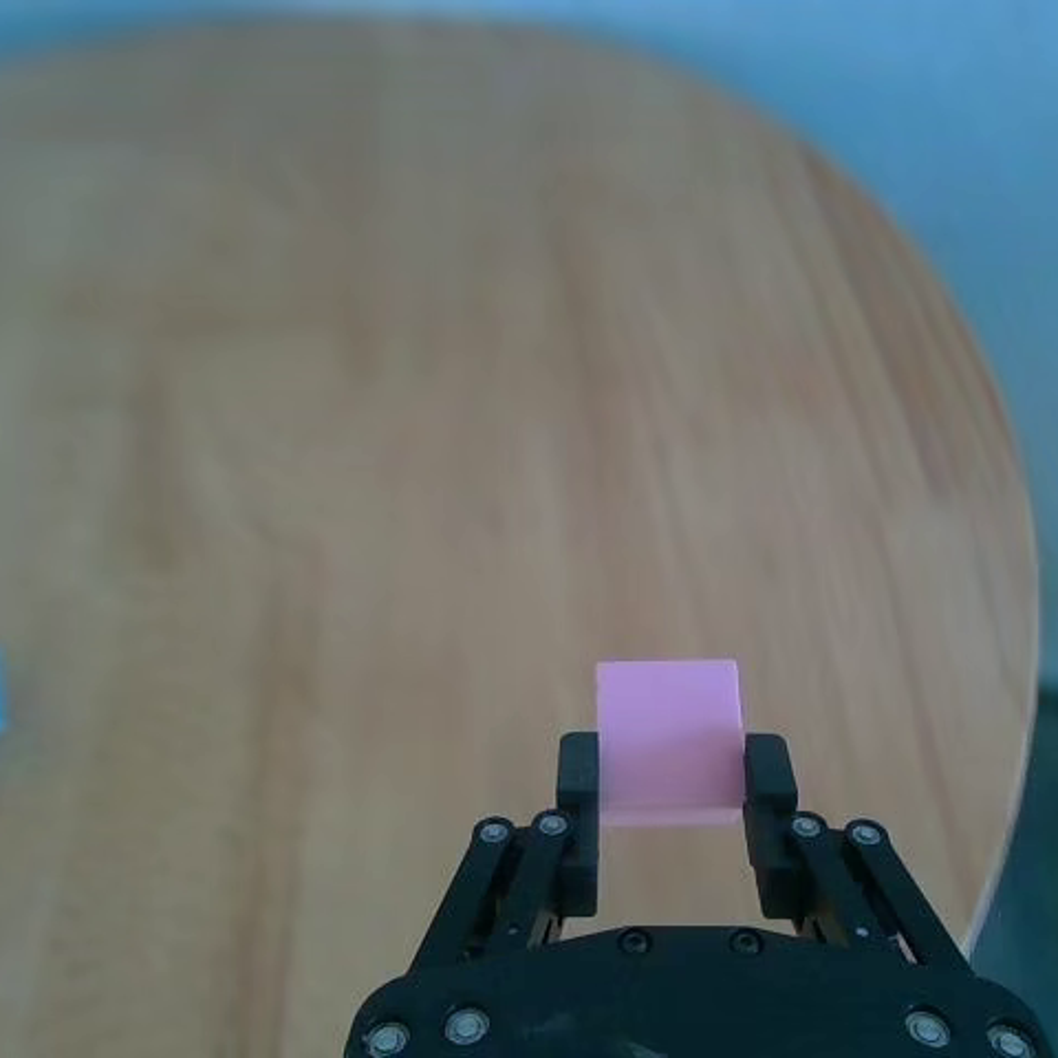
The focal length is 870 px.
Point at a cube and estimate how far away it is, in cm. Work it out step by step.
Pixel: (671, 739)
Edge pixels: (668, 660), (673, 825)
Size in pixels = √((673 − 668)² + (825 − 660)²) = 165 px
True size ≈ 3.3 cm
Depth = focal length × true size ÷ size in pixels = 870 × 3.3 ÷ 165 = 17.4 cm
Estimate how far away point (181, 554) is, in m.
0.278
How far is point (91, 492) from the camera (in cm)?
29.2
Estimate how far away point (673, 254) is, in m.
0.348
